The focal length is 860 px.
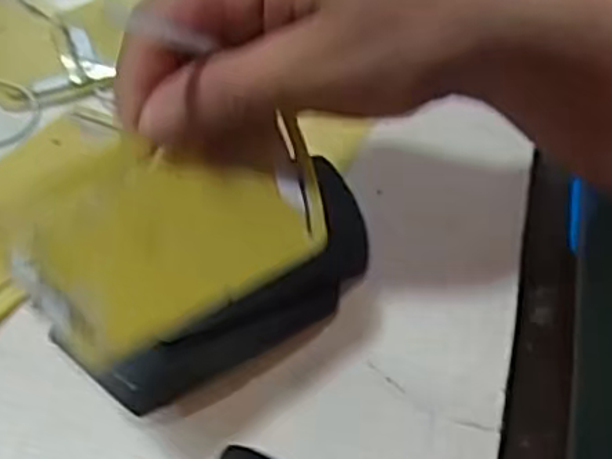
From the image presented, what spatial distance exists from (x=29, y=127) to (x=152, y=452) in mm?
167

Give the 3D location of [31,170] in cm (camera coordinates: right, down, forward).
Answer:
(-11.8, -2.5, 36.8)

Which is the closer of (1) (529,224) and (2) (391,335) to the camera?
(2) (391,335)

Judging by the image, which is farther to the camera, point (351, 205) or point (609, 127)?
point (351, 205)

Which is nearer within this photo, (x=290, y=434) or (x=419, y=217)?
(x=290, y=434)

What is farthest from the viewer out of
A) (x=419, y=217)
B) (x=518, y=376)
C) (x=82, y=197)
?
(x=419, y=217)

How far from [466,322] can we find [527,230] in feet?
0.201

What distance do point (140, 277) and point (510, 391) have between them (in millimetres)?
147

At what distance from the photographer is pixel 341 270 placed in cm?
34.4

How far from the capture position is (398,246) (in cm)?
36.0

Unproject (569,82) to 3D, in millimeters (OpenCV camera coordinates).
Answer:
(87, -49, 290)

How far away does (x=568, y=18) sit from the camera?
0.289 metres

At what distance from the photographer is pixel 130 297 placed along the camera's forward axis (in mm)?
254

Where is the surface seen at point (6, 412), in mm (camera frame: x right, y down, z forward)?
(-105, 64, 298)

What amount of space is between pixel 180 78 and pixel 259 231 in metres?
0.055

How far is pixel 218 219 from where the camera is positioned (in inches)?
10.78

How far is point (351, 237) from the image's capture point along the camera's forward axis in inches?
13.84

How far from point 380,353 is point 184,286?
0.312 ft

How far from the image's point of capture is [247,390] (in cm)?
31.1

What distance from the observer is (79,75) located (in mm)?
402

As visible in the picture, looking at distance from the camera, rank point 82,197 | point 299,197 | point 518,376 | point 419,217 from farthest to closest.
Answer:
1. point 419,217
2. point 518,376
3. point 299,197
4. point 82,197

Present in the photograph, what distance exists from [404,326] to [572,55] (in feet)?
0.384

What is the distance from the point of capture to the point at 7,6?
436mm
